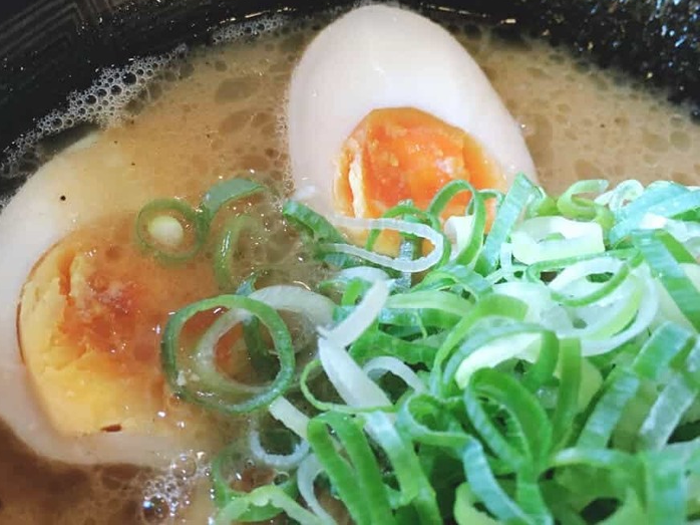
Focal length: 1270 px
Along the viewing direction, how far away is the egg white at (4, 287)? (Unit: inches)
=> 7.1 in.
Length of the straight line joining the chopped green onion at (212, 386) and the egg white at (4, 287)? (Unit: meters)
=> 0.034 m.
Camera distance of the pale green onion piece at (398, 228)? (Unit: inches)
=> 6.9 in.
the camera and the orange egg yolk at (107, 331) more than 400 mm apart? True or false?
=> False.
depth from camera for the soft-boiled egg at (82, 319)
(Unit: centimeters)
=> 17.3 cm.
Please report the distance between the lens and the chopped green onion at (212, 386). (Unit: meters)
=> 0.171 m.
